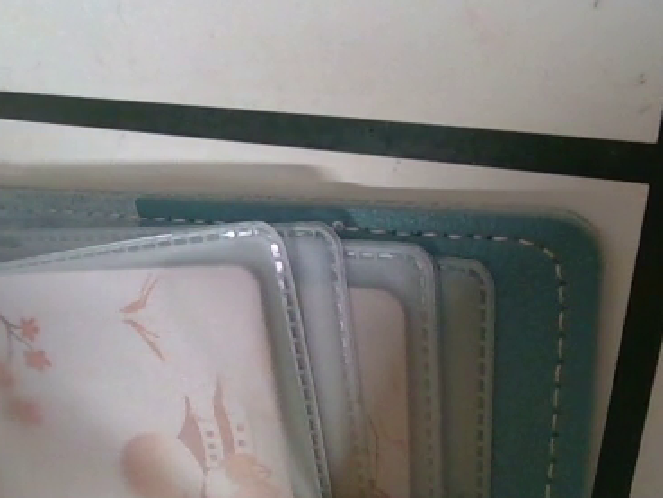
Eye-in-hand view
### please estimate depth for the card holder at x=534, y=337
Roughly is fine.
3 inches.

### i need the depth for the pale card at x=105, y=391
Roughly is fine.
4 inches.

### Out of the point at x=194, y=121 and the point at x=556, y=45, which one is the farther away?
The point at x=194, y=121.

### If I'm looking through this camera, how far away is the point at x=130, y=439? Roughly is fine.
4 inches.

